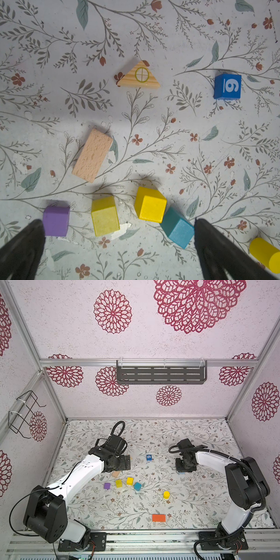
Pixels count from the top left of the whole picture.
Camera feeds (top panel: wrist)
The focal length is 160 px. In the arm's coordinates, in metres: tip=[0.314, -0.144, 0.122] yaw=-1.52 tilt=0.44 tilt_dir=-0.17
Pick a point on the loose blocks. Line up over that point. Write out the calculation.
Loose blocks: pixel (150, 204)
Going straight down, the gripper lands at: (110, 174)
Gap right in the image ≈ 0.048 m
Gap up in the image ≈ -0.029 m
Image right, in the arm's axes = (cos(yaw), sin(yaw)) = (cos(-1.52), sin(-1.52)) = (0.051, -0.999)
Image up, in the arm's axes = (-sin(yaw), cos(yaw)) = (0.999, 0.051)
Move = gap right · image right + gap up · image up = 0.048 · (0.051, -0.999) + (-0.029) · (0.999, 0.051) = (-0.027, -0.049) m
Goal = tip + move = (0.314, -0.144) + (-0.027, -0.049) = (0.287, -0.193) m
Distance to move = √((-0.027)² + (-0.049)²) = 0.056 m
Lined up already (within 0.02 m)? 0.056 ≥ 0.02, so no
